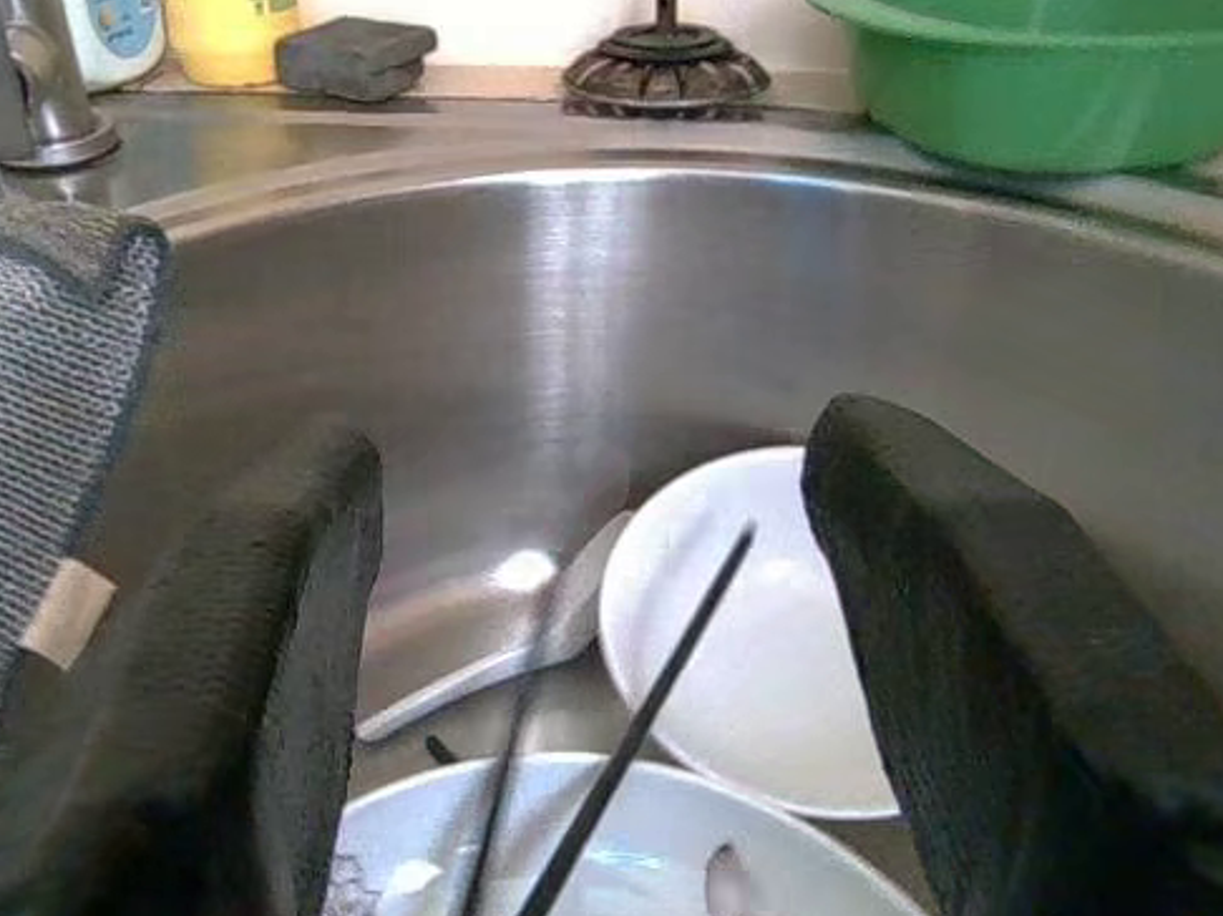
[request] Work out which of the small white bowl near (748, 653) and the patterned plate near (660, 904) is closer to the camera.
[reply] The patterned plate, I think.
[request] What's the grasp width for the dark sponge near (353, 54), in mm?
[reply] Probably around 57 mm.
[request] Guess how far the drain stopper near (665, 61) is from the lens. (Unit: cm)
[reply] 36.6 cm or so.
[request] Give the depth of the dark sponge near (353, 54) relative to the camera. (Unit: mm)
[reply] I'd say 379 mm.
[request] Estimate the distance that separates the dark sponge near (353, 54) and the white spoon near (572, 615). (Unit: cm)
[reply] Close to 22.3 cm.
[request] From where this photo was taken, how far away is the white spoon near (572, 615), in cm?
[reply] Somewhere near 37.5 cm.
